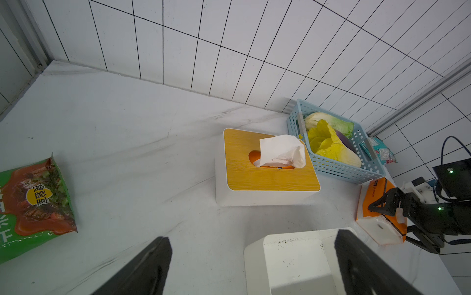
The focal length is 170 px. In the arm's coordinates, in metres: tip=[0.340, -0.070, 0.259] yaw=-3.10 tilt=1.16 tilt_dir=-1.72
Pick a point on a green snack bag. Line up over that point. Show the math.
Green snack bag: at (48, 223)
Spot straight below the gripper: (186, 269)
Gap right in the picture ≈ -0.189 m
Gap up in the picture ≈ 0.042 m
Picture right, in the arm's axes = (cos(yaw), sin(yaw)) = (cos(-3.10), sin(-3.10)) = (-0.999, -0.042)
Picture up, in the arm's axes = (-sin(yaw), cos(yaw)) = (0.042, -0.999)
Move = gap right × picture right + gap up × picture up = -0.189 × (-0.999, -0.042) + 0.042 × (0.042, -0.999) = (0.191, -0.034) m
Goal = tip + move = (0.340, -0.070) + (0.191, -0.034) = (0.531, -0.104) m
Distance to move = √(0.191² + (-0.034)²) = 0.194 m
Lined up to begin with (within 0.02 m)? 0.194 ≥ 0.02, so no
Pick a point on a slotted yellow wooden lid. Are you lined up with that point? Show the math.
Slotted yellow wooden lid: at (247, 177)
Spot straight below the gripper: (186, 269)
Gap right in the picture ≈ 0.070 m
Gap up in the picture ≈ 0.125 m
Picture right, in the arm's axes = (cos(yaw), sin(yaw)) = (cos(-3.10), sin(-3.10)) = (-0.999, -0.042)
Picture up, in the arm's axes = (-sin(yaw), cos(yaw)) = (0.042, -0.999)
Move = gap right × picture right + gap up × picture up = 0.070 × (-0.999, -0.042) + 0.125 × (0.042, -0.999) = (-0.065, -0.128) m
Goal = tip + move = (0.340, -0.070) + (-0.065, -0.128) = (0.275, -0.198) m
Distance to move = √((-0.065)² + (-0.128)²) = 0.144 m
Lined up (within 0.02 m)? 0.144 ≥ 0.02, so no
